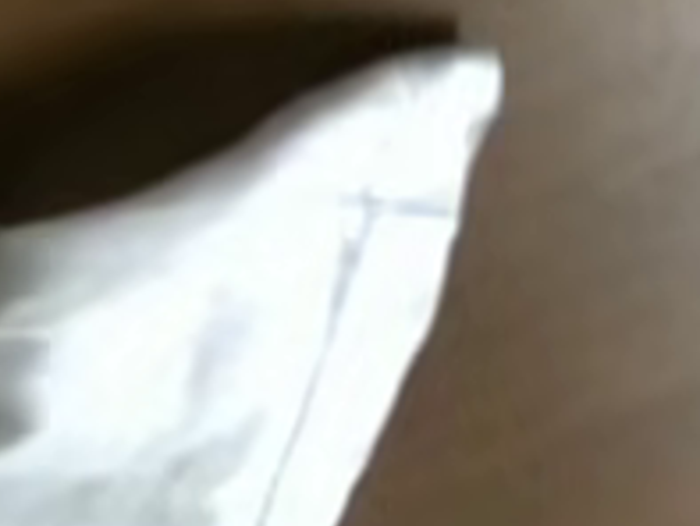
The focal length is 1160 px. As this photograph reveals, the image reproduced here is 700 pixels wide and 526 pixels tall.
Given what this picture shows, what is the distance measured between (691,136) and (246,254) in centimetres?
8.7

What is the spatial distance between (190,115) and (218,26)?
0.017 meters

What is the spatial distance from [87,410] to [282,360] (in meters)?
0.041

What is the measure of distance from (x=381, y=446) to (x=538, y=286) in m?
0.051

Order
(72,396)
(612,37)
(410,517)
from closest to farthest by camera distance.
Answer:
(612,37) → (72,396) → (410,517)

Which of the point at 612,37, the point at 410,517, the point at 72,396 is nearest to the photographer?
the point at 612,37

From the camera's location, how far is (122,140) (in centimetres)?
19.7

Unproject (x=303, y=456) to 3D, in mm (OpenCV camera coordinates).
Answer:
(-11, 42, 255)

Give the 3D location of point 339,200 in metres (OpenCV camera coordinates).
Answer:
(-0.002, -0.012, 0.215)

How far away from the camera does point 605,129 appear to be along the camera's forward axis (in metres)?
0.218

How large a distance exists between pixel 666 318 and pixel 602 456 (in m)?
0.042

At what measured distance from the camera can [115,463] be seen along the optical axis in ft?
0.807

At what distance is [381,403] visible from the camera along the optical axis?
250mm

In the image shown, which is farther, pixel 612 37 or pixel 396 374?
pixel 396 374

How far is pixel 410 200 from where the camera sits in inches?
8.58

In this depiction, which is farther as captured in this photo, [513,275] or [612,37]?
[513,275]

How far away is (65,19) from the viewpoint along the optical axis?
181 mm

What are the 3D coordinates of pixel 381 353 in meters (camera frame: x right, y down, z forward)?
(0.006, 0.018, 0.241)

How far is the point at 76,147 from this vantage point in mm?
196

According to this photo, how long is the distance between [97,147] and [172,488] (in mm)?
90

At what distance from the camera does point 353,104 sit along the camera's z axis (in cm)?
20.2

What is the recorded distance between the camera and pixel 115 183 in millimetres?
202

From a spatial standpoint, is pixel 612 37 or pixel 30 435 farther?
pixel 30 435
